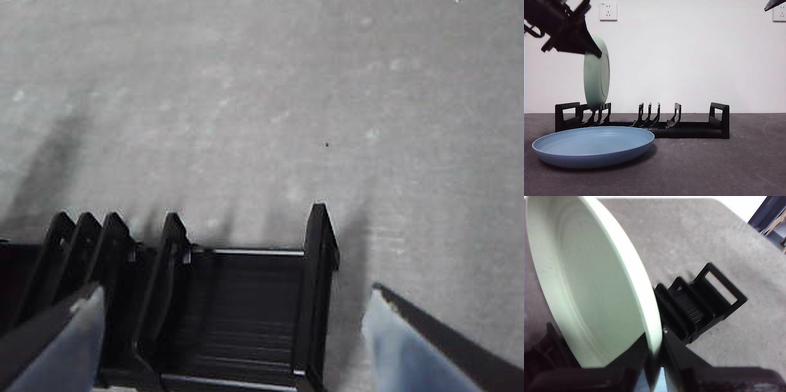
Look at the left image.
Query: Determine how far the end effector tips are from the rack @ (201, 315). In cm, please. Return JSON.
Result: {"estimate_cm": 31.8}
